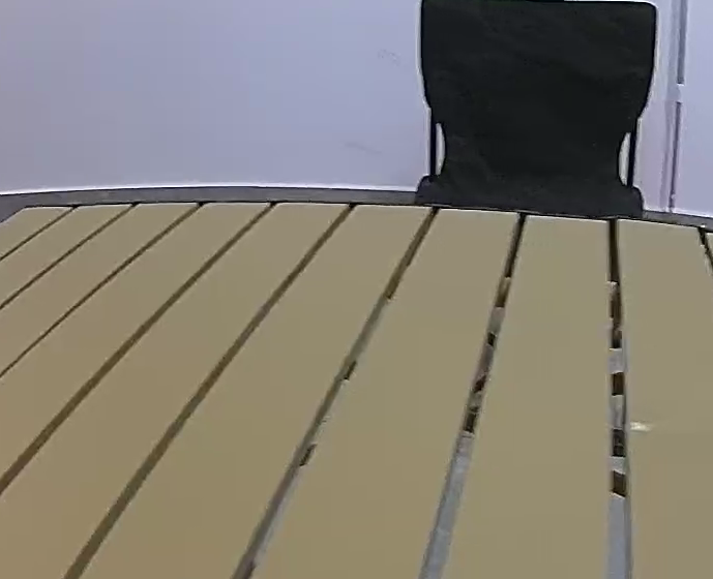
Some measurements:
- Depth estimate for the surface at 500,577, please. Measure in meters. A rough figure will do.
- The depth is 0.23 meters.
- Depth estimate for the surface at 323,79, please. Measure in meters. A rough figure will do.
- The depth is 1.75 meters.
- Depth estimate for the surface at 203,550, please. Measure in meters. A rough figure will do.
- The depth is 0.25 meters.
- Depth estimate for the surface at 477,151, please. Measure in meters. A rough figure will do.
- The depth is 1.21 meters.
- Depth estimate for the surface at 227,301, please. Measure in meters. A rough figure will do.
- The depth is 0.42 meters.
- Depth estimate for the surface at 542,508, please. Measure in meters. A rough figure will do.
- The depth is 0.25 meters.
